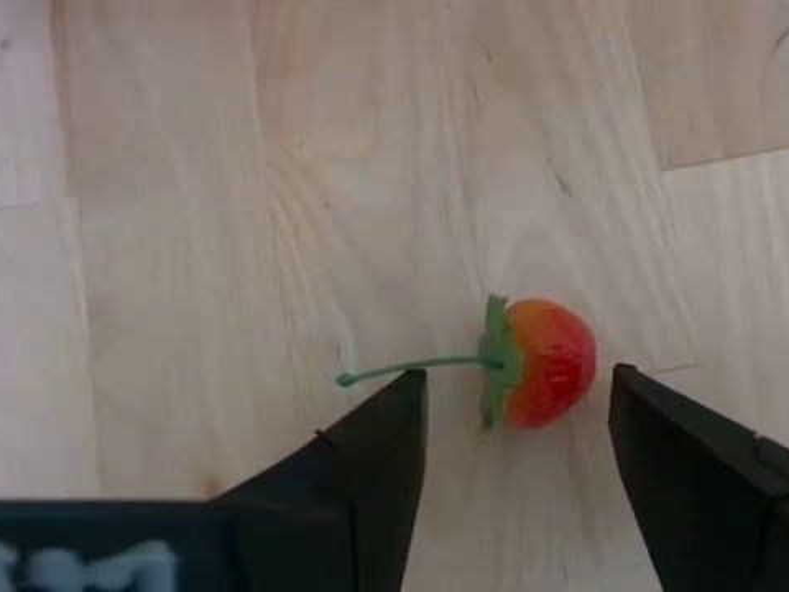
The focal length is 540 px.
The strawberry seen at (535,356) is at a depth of 11.1 cm.
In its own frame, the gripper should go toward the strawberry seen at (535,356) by 0.4 cm to the right and 0.6 cm up.
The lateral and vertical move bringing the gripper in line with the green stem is 1.2 cm to the left and 0.1 cm up.
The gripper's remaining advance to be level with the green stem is 1.1 cm.
